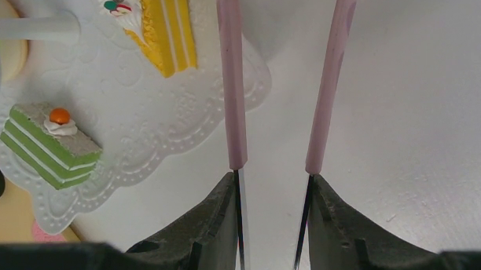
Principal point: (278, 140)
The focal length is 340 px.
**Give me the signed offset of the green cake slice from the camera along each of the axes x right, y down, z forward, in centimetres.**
(-15.9, 1.1, 24.7)

